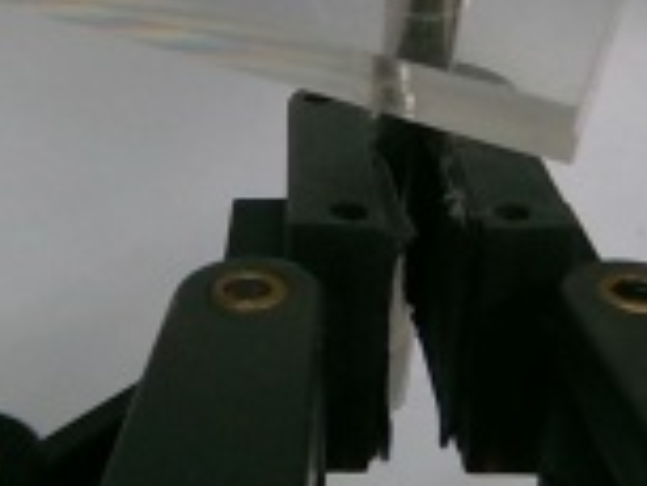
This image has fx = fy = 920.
* **the spot at pixel <175, 369> camera distance:** 0.066 meters
* **less depth (the spot at pixel <577, 437> vs the spot at pixel <441, 479>):** The spot at pixel <577, 437>
* **the spot at pixel <192, 171> depth:** 0.175 meters
* **range the spot at pixel <577, 437> to the spot at pixel <175, 369>:** 0.034 meters
* **the spot at pixel <619, 103> distance from viewpoint:** 0.223 meters
